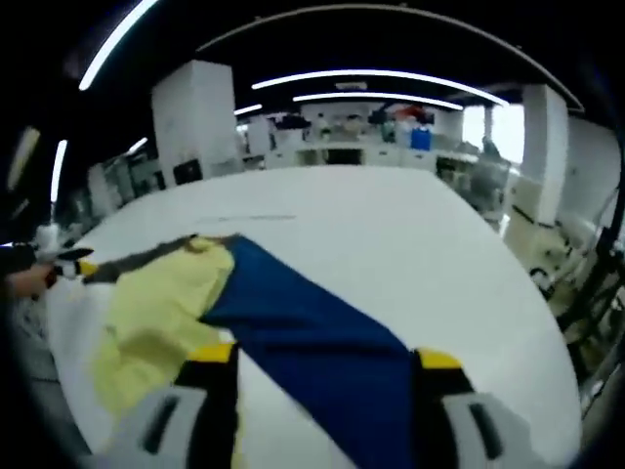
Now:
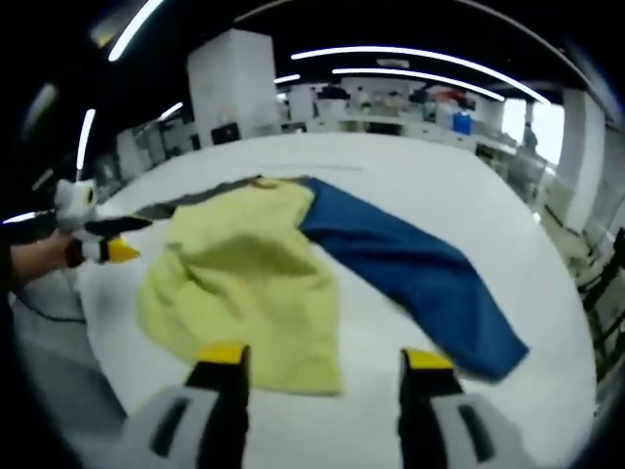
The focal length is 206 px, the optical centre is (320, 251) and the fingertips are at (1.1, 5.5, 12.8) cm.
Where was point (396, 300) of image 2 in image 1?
[303, 405]
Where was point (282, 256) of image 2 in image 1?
[182, 355]
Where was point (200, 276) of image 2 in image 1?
[130, 361]
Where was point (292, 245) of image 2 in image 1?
[190, 344]
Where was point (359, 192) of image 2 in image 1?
[285, 253]
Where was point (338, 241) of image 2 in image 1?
[245, 330]
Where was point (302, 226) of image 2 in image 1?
[211, 311]
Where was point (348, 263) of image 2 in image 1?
[252, 357]
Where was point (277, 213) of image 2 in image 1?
[191, 294]
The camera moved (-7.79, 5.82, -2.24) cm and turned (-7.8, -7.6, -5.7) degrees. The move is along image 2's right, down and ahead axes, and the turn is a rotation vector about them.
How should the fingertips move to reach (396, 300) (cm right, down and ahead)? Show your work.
In image 1: (303, 405)
Lens distortion: too large to triangulate
Estimated depth ~ 17.1 cm
Right of the camera ~ 6.9 cm
Down from the camera ~ 4.3 cm
From the fingertips = (right, down, depth) - fingertips = (6.9, 4.3, 17.1) - (1.1, 5.5, 12.8) = (5.8, -1.2, 4.3) cm
Between the fingers? no
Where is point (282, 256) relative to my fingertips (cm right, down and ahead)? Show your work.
In image 1: (182, 355)
Lens distortion: too large to triangulate
Estimated depth ~ 18.8 cm
Right of the camera = (x - centre x) * depth / focal length = (282 - 320) * 18.8 / 206 = -3.5 cm
Down from the camera = (y - centre y) * depth / focal length = (256 - 251) * 18.8 / 206 = 0.5 cm
From the fingertips = (right, down, depth) - fingertips = (-3.5, 0.5, 18.8) - (1.1, 5.5, 12.8) = (-4.6, -5.0, 6.0) cm
Between the fingers? no
